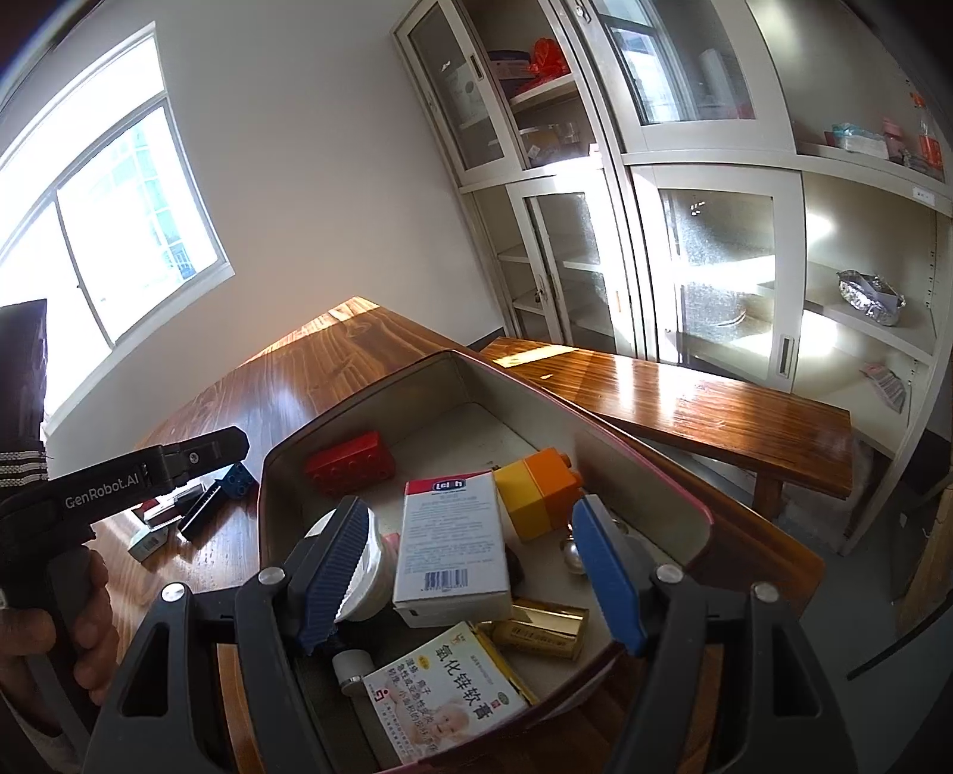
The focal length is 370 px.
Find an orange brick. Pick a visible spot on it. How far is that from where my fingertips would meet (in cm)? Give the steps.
Where the fingertips would meet: pixel (473, 507), depth ≈ 12.9 cm
Orange brick: pixel (546, 487), depth ≈ 17.9 cm
Ahead = object depth − fingertip depth = 17.9 − 12.9 = 5.0 cm
Right of the fingertips ≈ 3.7 cm
Down from the fingertips ≈ 0.4 cm
Straight-line distance = √(ahead² + right² + down²) = √(5.0² + 3.7² + 0.4²) = 6.2 cm
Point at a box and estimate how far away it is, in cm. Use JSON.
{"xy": [656, 476], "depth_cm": 13.6}
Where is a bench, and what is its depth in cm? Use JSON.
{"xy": [685, 411], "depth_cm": 63.1}
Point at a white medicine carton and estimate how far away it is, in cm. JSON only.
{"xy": [452, 545], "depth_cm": 14.8}
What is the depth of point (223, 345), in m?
1.175
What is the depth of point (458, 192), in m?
1.358
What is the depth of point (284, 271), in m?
1.198
